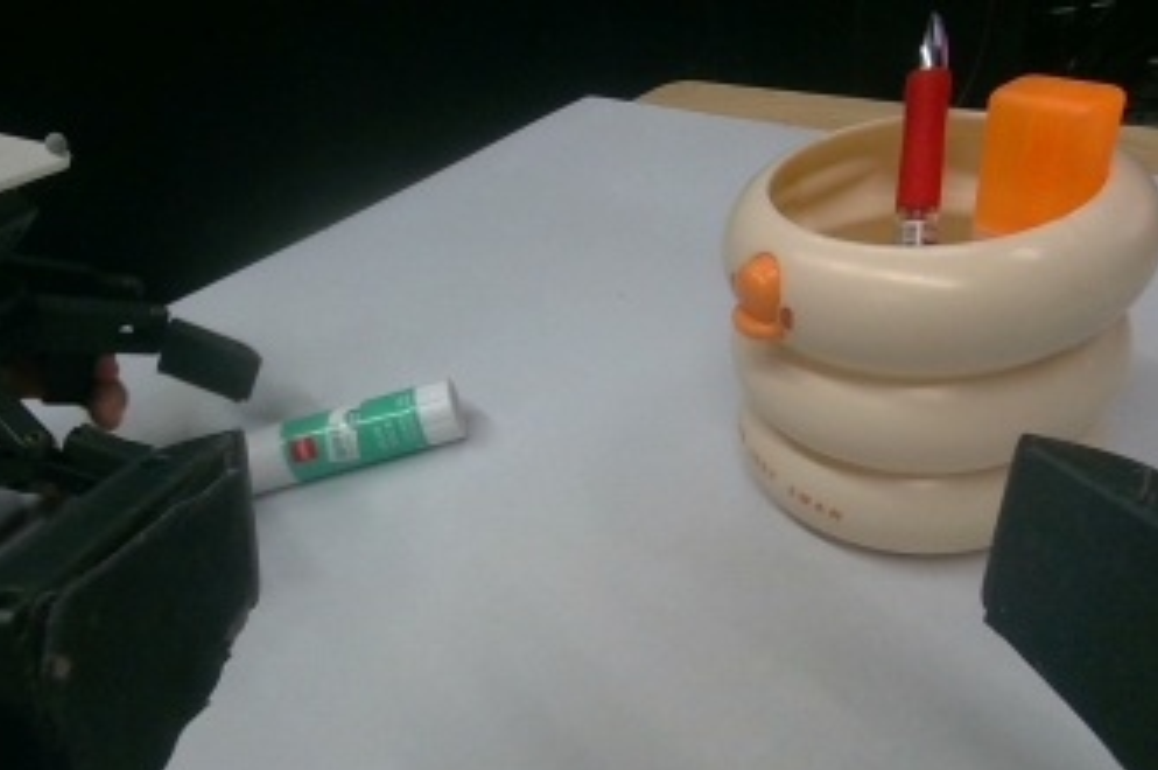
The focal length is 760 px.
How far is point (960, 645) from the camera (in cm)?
19.8
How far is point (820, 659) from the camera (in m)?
0.20
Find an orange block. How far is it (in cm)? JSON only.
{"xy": [1047, 148], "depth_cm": 17.1}
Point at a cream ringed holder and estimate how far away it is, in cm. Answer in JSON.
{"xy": [939, 351], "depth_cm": 17.2}
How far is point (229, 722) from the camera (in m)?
0.23
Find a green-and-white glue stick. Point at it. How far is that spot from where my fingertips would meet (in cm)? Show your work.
Where the fingertips would meet: at (601, 463), depth ~ 11.2 cm
Green-and-white glue stick: at (351, 432), depth ~ 30.1 cm
Ahead = object depth - fingertip depth = 30.1 - 11.2 = 18.9 cm
Right of the fingertips ~ -8.4 cm
Down from the fingertips ~ -0.1 cm
Distance = sqrt(ahead**2 + right**2 + down**2) = sqrt(18.9**2 + (-8.4)**2 + (-0.1)**2) = 20.7 cm
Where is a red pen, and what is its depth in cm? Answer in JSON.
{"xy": [921, 120], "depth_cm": 21.1}
